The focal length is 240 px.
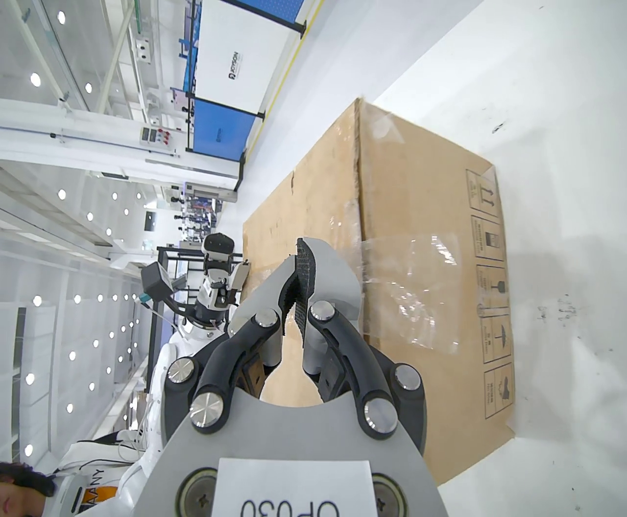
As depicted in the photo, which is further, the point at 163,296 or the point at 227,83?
the point at 227,83

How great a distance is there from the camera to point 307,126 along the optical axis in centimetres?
214.1

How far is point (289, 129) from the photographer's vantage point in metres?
2.56

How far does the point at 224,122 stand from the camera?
364.2 centimetres

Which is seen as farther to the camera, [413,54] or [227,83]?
[227,83]

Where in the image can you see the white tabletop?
(553, 147)

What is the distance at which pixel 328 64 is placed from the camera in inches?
72.16

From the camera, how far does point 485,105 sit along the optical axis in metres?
0.21

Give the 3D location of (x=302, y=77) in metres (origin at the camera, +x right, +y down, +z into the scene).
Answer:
(0.020, -1.742, 2.309)

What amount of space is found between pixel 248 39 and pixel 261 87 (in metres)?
0.62

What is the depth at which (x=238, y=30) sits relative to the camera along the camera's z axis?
237.7 centimetres

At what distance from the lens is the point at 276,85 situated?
305.6 centimetres

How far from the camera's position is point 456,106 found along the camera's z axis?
23.3 centimetres

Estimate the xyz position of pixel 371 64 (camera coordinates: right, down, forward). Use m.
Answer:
(0.428, -1.117, 1.348)

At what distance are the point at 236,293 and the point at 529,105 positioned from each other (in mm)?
439

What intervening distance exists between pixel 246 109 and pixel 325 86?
6.526ft

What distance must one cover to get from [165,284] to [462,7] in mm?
1419

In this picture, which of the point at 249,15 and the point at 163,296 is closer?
the point at 163,296
